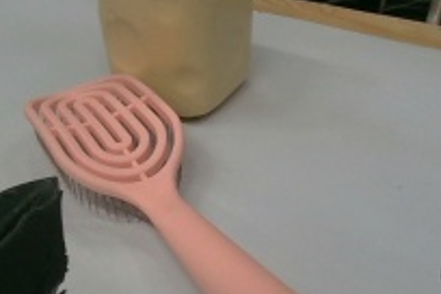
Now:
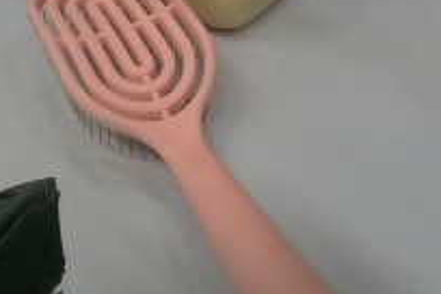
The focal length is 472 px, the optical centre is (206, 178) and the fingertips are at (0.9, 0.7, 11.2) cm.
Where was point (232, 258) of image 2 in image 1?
[206, 276]
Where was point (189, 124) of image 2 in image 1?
[164, 181]
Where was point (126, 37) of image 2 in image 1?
[107, 123]
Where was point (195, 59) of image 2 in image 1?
[166, 133]
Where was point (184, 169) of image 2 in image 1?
[162, 216]
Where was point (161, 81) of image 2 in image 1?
[138, 152]
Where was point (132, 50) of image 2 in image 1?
[113, 132]
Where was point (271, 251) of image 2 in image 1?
[240, 266]
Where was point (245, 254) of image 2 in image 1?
[216, 269]
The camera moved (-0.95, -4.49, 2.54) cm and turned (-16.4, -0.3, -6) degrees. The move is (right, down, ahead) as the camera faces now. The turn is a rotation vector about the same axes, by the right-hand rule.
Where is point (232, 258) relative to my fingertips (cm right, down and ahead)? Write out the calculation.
In image 1: (206, 276)
Lens distortion: small
With the camera's turn undone = (206, 276) rotated by (16.4, 0.3, 6) degrees = (205, 139)
Parallax in y = 139 - 258 = -119 px
Pixels from centre = 139 - 178 = -39 px
Depth = (focal length * move down - pixels from centre * move ahead) / parallax = (472 * (-4.49) - (-39) * 2.54) / (-119) = (-2119.28 - (-99.06)) / (-119) = -2020.22 / (-119) = 17.0 cm
Right of the camera = (x - centre x) * depth / focal length = (232 - 206) * 17.0 / 472 = 0.9 cm
Down from the camera = (y - centre y) * depth / focal length = (258 - 178) * 17.0 / 472 = 2.9 cm
Offset = (right, down, depth) - fingertips = (0.9, 2.9, 17.0) - (0.9, 0.7, 11.2) = (0.0, 2.2, 5.8) cm
Between the fingers? no
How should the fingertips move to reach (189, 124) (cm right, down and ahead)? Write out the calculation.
In image 1: (164, 181)
Lens distortion: small
With the camera's turn undone = (164, 181) rotated by (16.4, 0.3, 6) degrees = (172, 38)
Parallax in y = 38 - 124 = -86 px
Pixels from centre = 38 - 178 = -140 px
Depth = (focal length * move down - pixels from centre * move ahead) / parallax = (472 * (-4.49) - (-140) * 2.54) / (-86) = (-2119.28 - (-355.6)) / (-86) = -1763.68 / (-86) = 20.5 cm
Right of the camera = (x - centre x) * depth / focal length = (189 - 206) * 20.5 / 472 = -0.7 cm
Down from the camera = (y - centre y) * depth / focal length = (124 - 178) * 20.5 / 472 = -2.3 cm
Offset = (right, down, depth) - fingertips = (-0.7, -2.3, 20.5) - (0.9, 0.7, 11.2) = (-1.6, -3.0, 9.3) cm
Between the fingers? no
